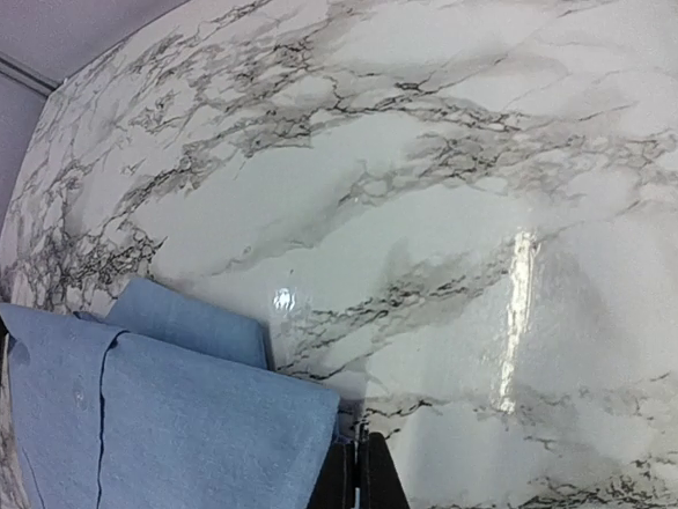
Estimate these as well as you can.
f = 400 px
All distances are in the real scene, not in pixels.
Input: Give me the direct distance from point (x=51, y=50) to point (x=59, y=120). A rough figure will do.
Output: 6 in
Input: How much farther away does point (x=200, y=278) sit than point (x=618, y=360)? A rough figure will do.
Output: 4 in
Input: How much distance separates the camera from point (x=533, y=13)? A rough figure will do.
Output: 7 in
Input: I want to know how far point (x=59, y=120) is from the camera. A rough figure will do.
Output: 18 in
